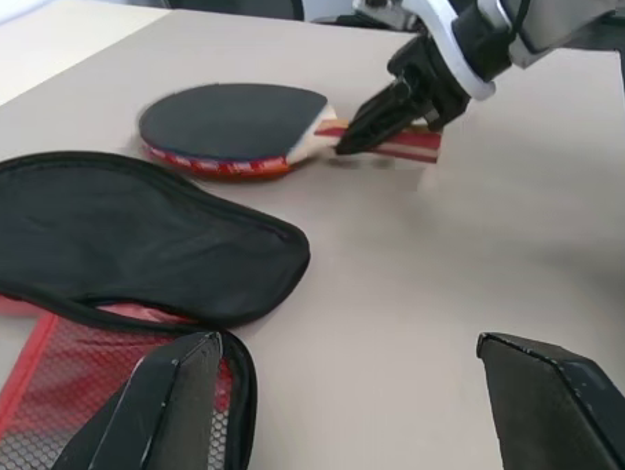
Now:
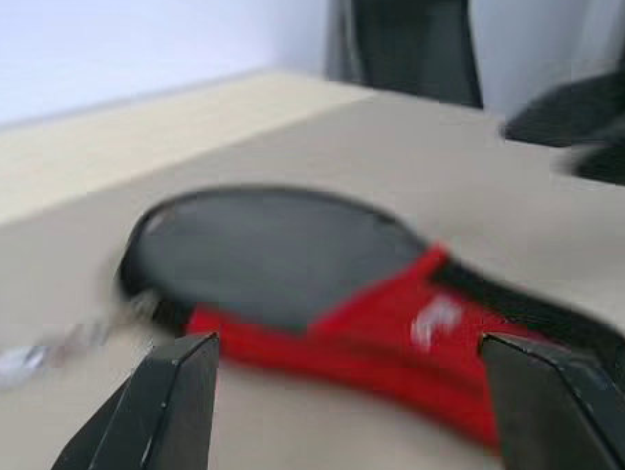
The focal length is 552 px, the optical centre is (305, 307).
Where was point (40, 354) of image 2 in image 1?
out of view
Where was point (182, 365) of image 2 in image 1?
on the gripper
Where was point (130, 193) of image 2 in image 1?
out of view
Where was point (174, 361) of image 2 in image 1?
on the gripper
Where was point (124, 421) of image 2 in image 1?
on the gripper
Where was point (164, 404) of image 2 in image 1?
on the gripper
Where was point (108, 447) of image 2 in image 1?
on the gripper
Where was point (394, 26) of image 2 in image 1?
out of view
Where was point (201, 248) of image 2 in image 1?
out of view
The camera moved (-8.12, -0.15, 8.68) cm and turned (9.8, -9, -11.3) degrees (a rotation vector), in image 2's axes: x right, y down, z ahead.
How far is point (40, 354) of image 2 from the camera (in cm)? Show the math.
Match in image 1: out of view, so can't triangulate
Estimated depth ≈ 25.0 cm
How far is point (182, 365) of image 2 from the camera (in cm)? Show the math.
Match in image 1: it moves with the camera, so can't triangulate
Estimated depth ≈ 7.9 cm
